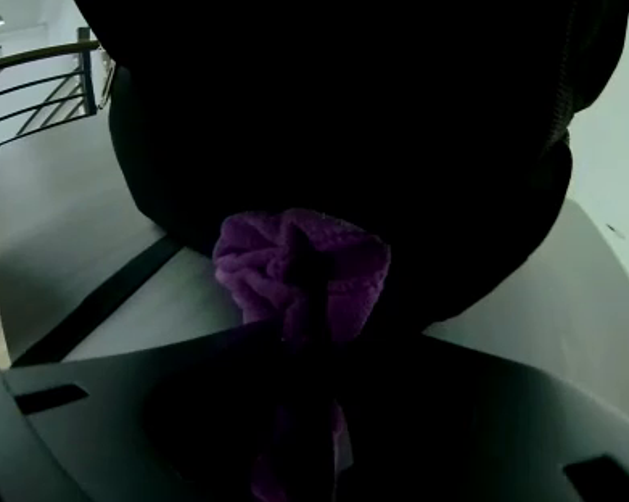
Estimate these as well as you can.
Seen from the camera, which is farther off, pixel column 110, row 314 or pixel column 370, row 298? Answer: pixel column 110, row 314
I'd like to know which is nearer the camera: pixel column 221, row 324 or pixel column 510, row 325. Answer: pixel column 221, row 324
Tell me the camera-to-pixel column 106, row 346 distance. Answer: 0.133 metres
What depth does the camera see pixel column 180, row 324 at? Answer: 0.158 metres
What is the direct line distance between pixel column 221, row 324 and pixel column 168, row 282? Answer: 0.057 metres
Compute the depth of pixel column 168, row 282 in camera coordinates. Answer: 0.177 metres
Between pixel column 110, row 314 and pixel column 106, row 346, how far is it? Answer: 0.025 metres
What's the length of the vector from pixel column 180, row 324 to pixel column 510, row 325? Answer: 0.278 metres
